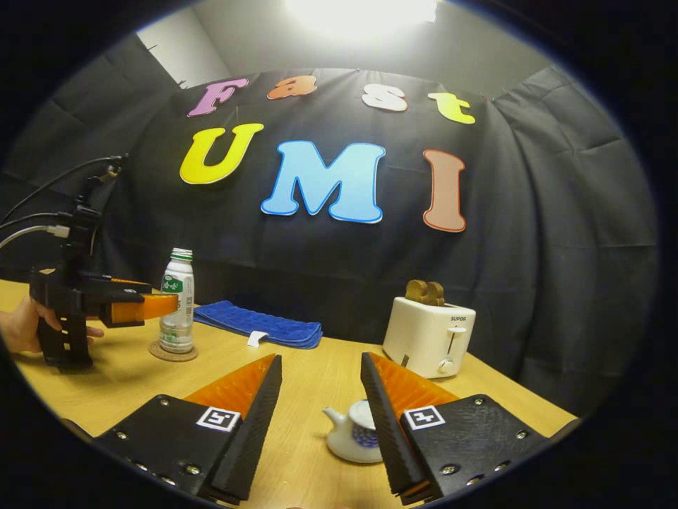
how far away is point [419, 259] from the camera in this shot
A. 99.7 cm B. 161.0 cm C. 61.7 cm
C
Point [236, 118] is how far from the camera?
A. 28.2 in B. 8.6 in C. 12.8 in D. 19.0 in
A
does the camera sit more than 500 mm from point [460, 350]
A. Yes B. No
B
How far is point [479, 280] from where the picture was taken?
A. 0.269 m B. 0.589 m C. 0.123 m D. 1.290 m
B
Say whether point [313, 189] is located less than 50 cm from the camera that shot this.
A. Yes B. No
B
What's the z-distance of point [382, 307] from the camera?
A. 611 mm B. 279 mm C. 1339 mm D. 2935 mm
A
